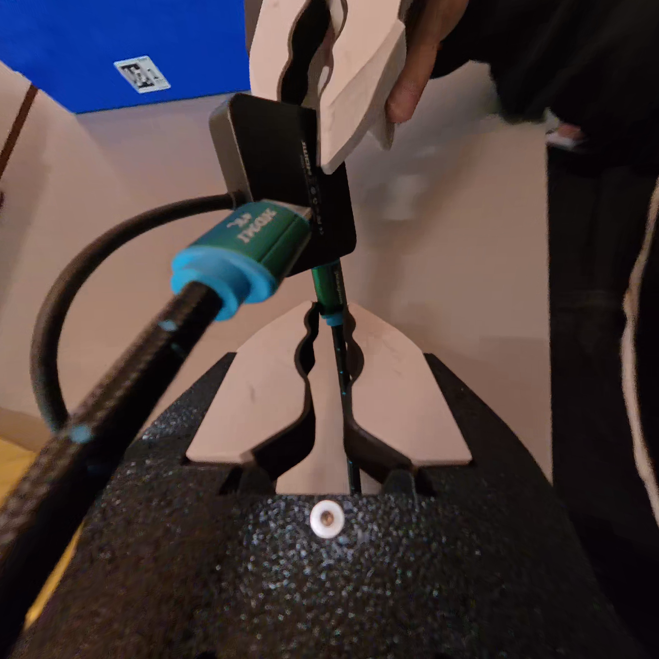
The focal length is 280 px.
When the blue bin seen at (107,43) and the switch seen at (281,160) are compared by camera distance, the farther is the blue bin.
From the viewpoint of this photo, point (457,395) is 0.079 metres away.
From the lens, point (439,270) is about 0.209 metres away.
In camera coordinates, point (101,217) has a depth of 0.289 metres.
